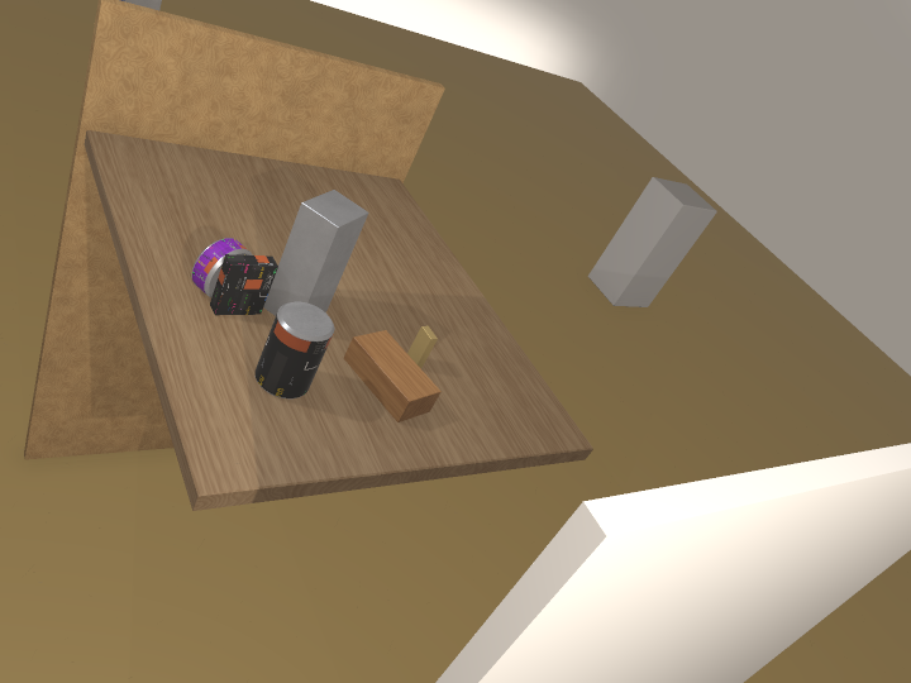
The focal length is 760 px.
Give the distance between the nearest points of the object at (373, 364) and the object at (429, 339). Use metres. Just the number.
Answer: 0.04
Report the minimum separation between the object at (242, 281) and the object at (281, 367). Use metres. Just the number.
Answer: 0.10
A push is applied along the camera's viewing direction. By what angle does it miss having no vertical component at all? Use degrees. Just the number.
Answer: 33
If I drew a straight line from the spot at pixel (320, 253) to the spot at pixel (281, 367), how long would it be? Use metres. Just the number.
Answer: 0.17
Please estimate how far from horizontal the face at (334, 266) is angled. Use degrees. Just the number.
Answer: 90
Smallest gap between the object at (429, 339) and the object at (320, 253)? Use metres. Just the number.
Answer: 0.14
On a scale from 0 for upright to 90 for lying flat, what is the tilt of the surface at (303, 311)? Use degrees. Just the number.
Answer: 90
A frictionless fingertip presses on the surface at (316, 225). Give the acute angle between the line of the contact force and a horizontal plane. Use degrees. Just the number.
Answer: 0
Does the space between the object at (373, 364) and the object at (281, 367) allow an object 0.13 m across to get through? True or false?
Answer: false
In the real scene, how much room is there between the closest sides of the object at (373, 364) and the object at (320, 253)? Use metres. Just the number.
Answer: 0.08
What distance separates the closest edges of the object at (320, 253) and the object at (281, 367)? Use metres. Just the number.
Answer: 0.08
